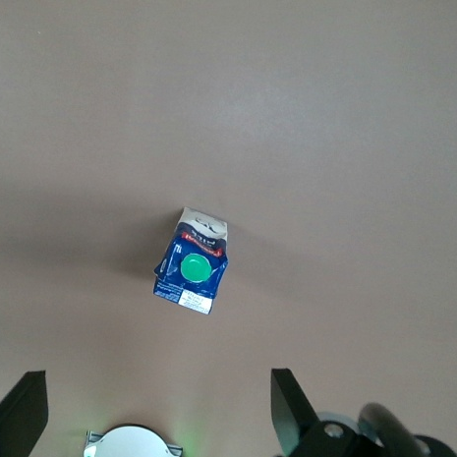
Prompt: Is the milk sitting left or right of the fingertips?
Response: Right.

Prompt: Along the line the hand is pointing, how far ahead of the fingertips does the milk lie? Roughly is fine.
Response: 28 cm.

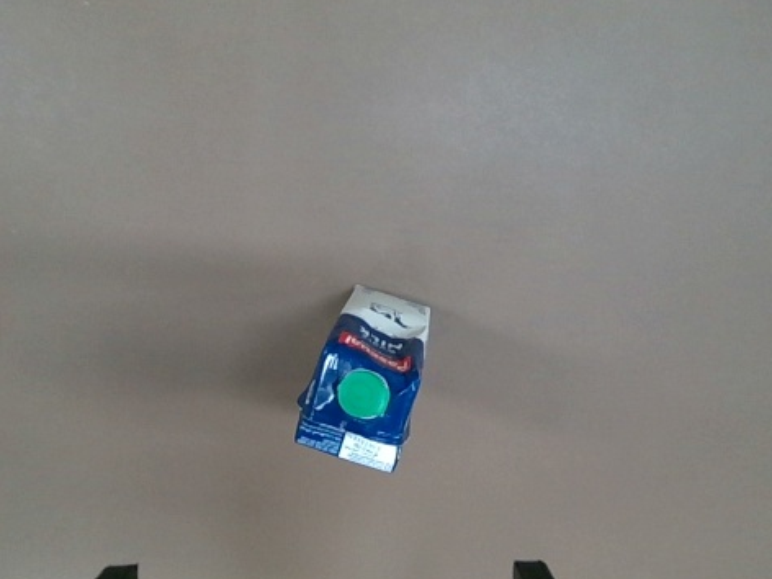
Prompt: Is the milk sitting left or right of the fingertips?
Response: Right.

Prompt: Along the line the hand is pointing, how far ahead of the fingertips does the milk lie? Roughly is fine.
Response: 26 cm.

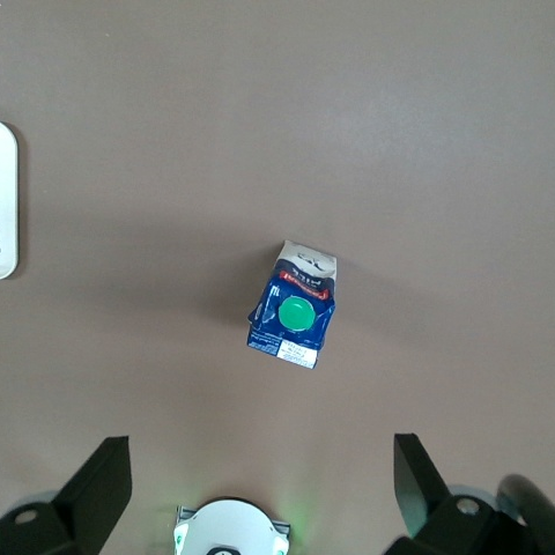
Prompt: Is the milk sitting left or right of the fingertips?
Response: Right.

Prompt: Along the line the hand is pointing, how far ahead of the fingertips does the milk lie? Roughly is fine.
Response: 27 cm.

